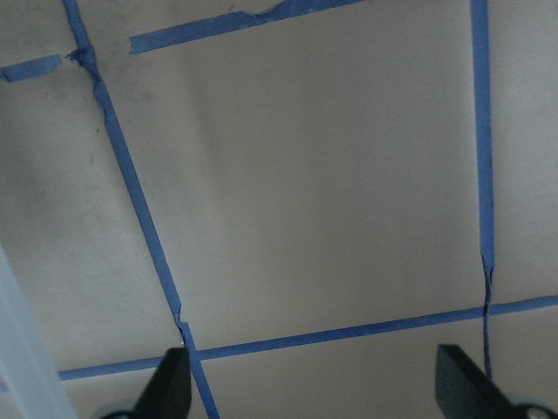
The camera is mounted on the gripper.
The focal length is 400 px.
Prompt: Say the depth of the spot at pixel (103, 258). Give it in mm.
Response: 306 millimeters

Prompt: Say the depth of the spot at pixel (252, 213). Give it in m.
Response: 0.290 meters

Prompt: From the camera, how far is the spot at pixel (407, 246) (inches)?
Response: 11.7 inches

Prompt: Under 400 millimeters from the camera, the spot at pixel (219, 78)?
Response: Yes

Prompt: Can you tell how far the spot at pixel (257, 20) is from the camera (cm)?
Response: 24.4 centimeters

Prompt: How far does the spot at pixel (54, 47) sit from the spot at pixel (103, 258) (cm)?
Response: 15.0 centimeters

